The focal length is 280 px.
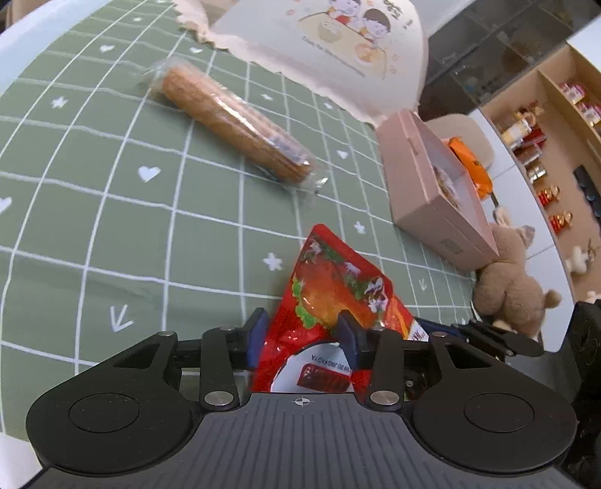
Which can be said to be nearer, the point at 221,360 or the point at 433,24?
the point at 221,360

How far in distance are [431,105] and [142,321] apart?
1846mm

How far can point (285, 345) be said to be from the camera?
0.461ft

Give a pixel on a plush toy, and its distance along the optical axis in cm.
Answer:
[515,285], 33.0 cm

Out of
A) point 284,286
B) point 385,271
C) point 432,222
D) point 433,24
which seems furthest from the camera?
point 433,24

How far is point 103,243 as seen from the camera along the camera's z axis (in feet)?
0.428

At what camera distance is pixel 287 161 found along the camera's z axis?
214 millimetres

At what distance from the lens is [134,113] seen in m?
0.175

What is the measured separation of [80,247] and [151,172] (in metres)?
0.072

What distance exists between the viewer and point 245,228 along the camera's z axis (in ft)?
0.639

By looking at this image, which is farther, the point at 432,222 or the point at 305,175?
the point at 432,222

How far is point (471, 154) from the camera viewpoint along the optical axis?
18.30 inches

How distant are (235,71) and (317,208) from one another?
0.195 metres

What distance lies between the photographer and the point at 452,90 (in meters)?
1.319

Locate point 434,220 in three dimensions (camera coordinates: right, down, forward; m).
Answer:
(0.156, -0.032, 0.302)

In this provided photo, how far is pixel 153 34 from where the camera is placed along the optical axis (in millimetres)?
223

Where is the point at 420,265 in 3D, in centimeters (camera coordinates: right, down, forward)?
(14.3, 2.1, 31.4)

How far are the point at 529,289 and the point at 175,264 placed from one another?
1.469ft

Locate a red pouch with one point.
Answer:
[338,285]
